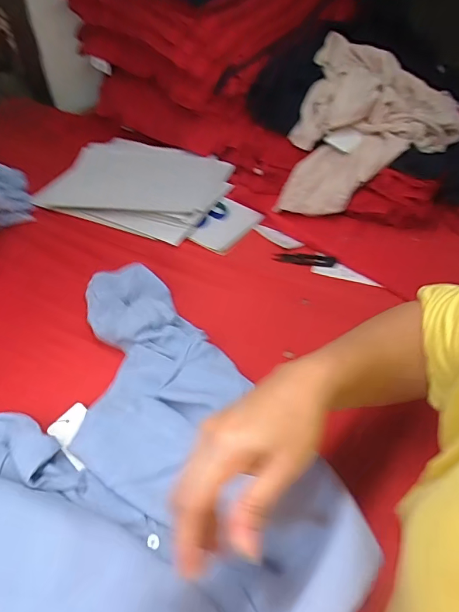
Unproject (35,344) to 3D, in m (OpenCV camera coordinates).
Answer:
(-0.253, 0.050, 0.567)

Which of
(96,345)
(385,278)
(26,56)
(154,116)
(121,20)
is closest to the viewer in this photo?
(96,345)

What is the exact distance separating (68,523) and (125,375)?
179 mm

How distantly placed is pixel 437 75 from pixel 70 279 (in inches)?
34.10

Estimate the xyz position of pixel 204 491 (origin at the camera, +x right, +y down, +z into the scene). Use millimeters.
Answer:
(-14, 104, 240)

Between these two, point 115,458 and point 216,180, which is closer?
point 115,458

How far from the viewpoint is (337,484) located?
0.390 m

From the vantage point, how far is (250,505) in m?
0.248

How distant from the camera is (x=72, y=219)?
0.733 m

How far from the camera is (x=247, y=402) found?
272 mm

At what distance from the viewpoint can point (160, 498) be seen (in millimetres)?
425

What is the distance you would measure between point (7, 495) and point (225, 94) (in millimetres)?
688

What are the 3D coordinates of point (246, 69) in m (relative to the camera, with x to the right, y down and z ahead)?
(0.030, -0.418, 0.781)

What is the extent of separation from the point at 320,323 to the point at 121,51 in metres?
0.653

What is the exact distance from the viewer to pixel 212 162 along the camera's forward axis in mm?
841

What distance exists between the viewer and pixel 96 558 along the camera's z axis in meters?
0.340

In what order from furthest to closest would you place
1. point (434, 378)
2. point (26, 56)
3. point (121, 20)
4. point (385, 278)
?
point (26, 56), point (121, 20), point (385, 278), point (434, 378)

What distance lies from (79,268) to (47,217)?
14.0 centimetres

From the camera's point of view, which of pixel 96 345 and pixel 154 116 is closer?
pixel 96 345

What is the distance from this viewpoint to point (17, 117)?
107.4 centimetres

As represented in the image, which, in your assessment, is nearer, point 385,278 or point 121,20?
point 385,278

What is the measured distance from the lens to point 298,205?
2.441 feet

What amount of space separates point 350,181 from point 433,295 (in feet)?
1.233
